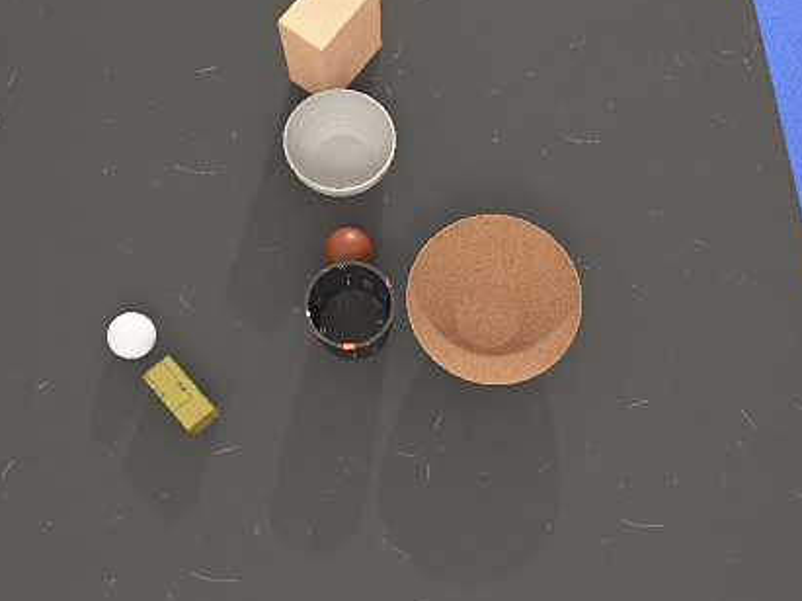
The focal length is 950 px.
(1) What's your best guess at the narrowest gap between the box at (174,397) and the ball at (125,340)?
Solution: 2 centimeters.
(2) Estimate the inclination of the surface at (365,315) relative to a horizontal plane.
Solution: 0 degrees.
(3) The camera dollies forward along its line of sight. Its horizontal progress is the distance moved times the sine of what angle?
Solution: 15 degrees.
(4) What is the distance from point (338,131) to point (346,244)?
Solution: 13 centimeters.
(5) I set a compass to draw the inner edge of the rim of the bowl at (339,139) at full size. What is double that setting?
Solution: 10 centimeters.
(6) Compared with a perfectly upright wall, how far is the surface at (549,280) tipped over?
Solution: 35 degrees.
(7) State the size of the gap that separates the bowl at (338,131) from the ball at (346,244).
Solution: 3 centimeters.
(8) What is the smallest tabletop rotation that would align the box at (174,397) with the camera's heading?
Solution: 42 degrees.
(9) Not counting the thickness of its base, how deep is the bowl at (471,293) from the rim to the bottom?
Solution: 6 centimeters.
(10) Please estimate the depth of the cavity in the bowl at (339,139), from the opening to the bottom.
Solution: 4 centimeters.
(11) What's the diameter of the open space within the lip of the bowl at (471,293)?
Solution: 15 centimeters.
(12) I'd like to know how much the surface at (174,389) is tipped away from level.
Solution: 0 degrees.
